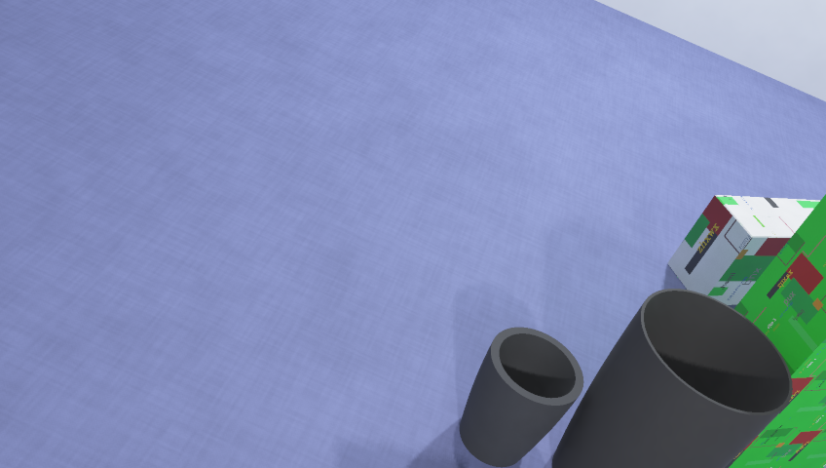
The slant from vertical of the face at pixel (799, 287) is 0°.
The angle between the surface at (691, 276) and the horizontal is 90°.
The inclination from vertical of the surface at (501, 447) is 8°.
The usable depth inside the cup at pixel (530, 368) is 2 in.
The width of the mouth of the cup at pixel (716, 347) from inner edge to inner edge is 3 in.
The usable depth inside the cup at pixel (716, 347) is 5 in.
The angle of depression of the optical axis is 37°.
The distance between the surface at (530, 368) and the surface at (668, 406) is 4 in.
